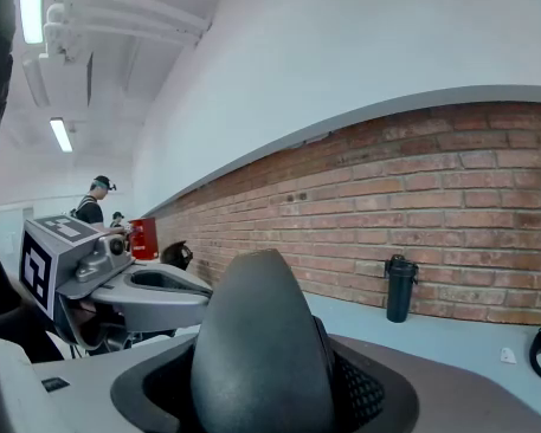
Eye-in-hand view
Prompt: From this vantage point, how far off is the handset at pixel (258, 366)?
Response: 0.059 meters

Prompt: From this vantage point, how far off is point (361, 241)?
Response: 0.609 meters

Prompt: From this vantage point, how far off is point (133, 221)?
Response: 1.823 meters

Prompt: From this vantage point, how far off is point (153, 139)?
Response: 1.980 meters

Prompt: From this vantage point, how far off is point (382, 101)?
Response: 0.424 meters

